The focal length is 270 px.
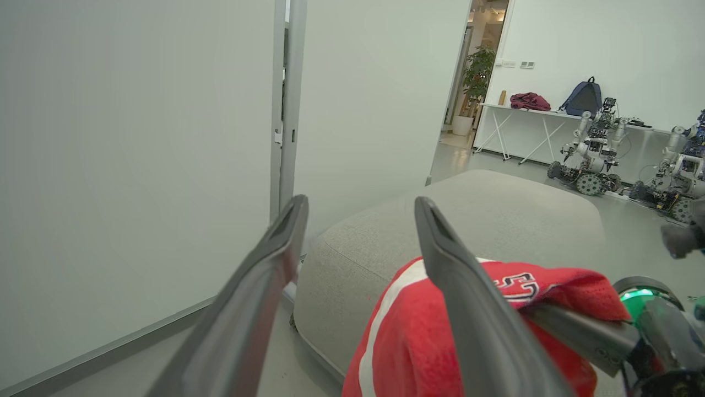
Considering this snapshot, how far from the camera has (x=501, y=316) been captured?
0.202 feet

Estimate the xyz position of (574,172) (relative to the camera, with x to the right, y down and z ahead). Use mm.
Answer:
(2398, -182, 2879)

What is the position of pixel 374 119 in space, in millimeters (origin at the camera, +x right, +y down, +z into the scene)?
(76, -254, 975)

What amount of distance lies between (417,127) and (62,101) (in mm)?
1136

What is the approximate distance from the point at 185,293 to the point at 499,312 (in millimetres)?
739

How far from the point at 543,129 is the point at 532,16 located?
1486mm

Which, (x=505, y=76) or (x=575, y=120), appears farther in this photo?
(x=505, y=76)

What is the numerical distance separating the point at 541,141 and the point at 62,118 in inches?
171.70

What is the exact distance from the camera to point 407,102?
1.107 meters

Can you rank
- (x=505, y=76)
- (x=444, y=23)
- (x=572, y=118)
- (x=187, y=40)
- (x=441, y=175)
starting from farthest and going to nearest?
(x=505, y=76) → (x=572, y=118) → (x=441, y=175) → (x=444, y=23) → (x=187, y=40)

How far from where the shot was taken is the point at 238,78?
1.863 ft

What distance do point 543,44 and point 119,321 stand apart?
15.111 ft

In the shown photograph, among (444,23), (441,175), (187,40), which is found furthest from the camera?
(441,175)

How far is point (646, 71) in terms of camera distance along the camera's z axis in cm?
275.4

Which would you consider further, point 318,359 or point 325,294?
point 318,359

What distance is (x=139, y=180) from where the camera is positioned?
48.3 cm

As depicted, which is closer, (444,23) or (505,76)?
(444,23)

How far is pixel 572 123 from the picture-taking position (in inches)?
129.08

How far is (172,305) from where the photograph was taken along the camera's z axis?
1.977 feet

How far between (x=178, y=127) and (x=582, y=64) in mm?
4293

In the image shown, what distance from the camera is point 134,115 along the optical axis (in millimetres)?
448

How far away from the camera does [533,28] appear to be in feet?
11.235

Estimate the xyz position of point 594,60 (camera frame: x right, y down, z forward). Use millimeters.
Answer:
(2828, -1522, 3048)
